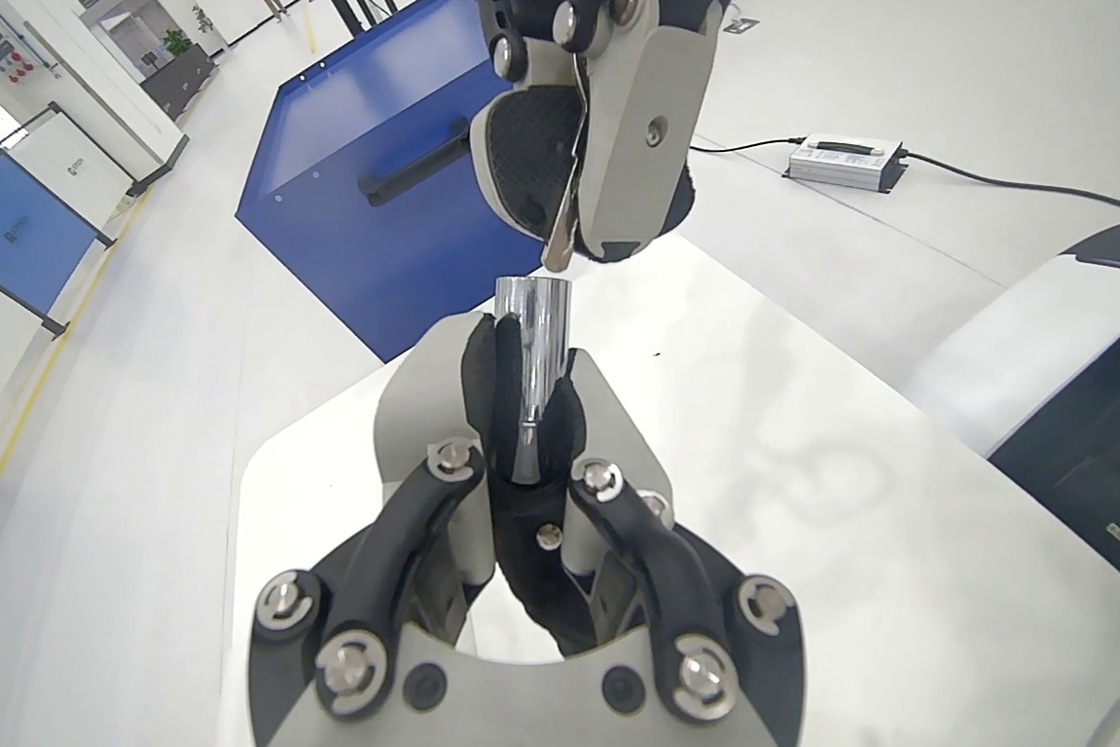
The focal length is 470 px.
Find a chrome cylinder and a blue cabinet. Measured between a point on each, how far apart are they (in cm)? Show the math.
Chrome cylinder: pixel (532, 343), depth ~ 10.9 cm
Blue cabinet: pixel (361, 199), depth ~ 52.5 cm
Offset across the image ~ 26.2 cm
Depth offset = 52.5 - 10.9 = 41.6 cm
Straight-line distance = sqrt(offset across the image**2 + depth offset**2) = sqrt(26.2**2 + 41.6**2) = 49.2 cm
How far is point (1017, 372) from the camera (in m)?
0.530
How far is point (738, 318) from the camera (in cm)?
42.1
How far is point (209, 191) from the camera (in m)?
3.883
